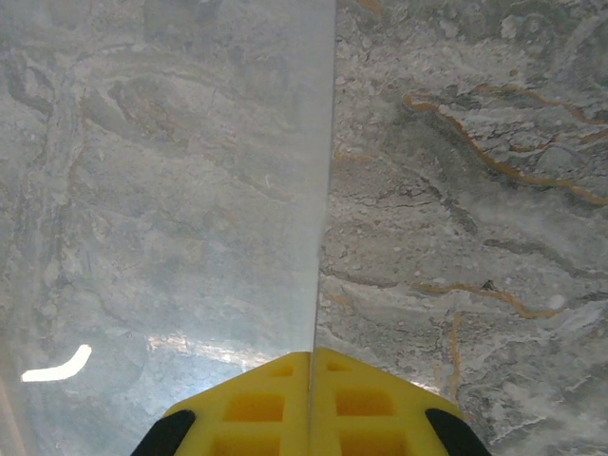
In the real scene, the spot at pixel 142,78 and the spot at pixel 509,430 are separated by 19.3 cm, point to point.
Compared with the spot at pixel 509,430, the spot at pixel 21,397 is farther from the lens by 8.4 cm.
From the look of it, the spot at pixel 549,299 is 12.1 cm from the camera.
The spot at pixel 175,131 has a depth from the camera of 14.5 cm.
Looking through the camera, the spot at pixel 98,117 is about 15.4 cm away.
The estimated depth of the spot at pixel 142,78 from the camera is 14.4 cm.
Straight-line distance, the spot at pixel 21,397 to the spot at pixel 98,117: 18.2 cm.
The distance from the camera to the spot at pixel 341,301 is 14.3 cm.
